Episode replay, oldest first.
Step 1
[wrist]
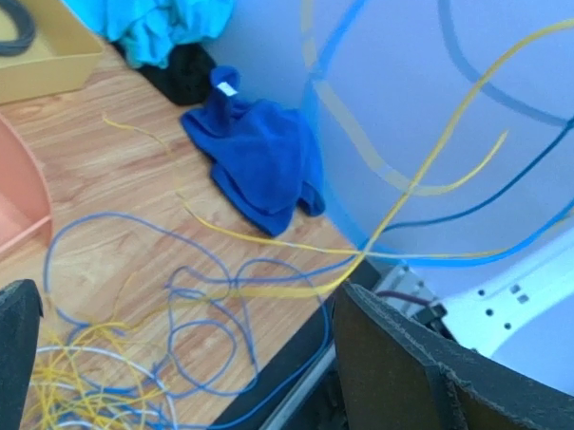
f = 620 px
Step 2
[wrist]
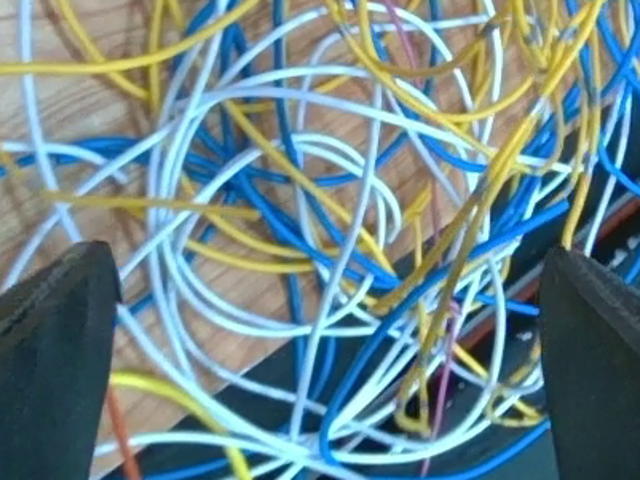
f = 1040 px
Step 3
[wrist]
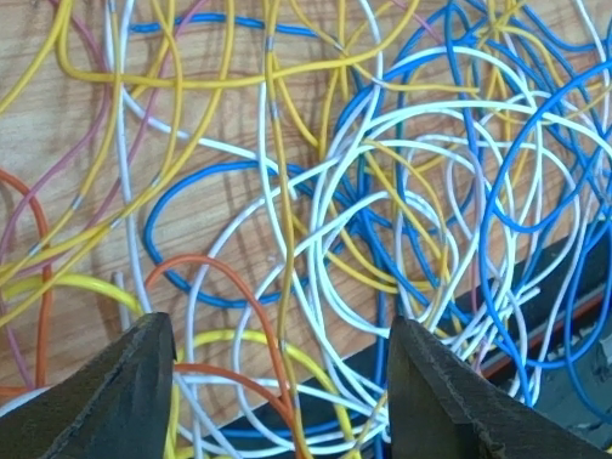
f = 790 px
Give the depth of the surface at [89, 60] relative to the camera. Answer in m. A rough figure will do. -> ~0.19m
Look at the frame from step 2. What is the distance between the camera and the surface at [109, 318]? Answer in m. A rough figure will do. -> ~0.15m
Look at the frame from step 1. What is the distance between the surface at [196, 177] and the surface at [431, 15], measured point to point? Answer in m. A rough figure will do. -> ~0.35m
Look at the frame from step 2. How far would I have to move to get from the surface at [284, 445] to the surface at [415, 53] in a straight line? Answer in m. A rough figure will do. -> ~0.09m
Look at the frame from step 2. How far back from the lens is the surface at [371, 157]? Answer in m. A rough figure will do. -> ~0.22m
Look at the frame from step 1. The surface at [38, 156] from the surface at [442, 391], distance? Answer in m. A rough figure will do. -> ~0.58m
